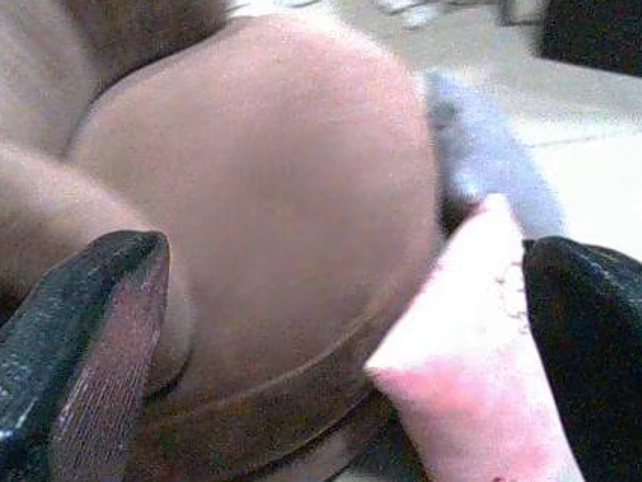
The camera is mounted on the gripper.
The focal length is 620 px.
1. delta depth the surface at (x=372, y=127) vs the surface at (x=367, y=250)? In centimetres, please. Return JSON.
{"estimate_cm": 11.6}
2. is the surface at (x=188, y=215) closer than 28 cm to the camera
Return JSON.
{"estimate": false}
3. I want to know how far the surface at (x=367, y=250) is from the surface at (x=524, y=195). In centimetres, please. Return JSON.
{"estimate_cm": 26.0}
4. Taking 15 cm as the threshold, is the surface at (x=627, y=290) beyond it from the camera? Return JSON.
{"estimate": false}
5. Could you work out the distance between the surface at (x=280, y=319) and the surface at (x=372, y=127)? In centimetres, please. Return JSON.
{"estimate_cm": 27.8}
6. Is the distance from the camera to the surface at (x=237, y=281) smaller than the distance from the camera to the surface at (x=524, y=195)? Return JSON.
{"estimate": true}
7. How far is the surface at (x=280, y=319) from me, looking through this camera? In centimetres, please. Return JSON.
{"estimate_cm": 56.1}
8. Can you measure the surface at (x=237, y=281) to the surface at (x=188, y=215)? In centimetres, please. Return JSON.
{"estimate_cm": 11.4}
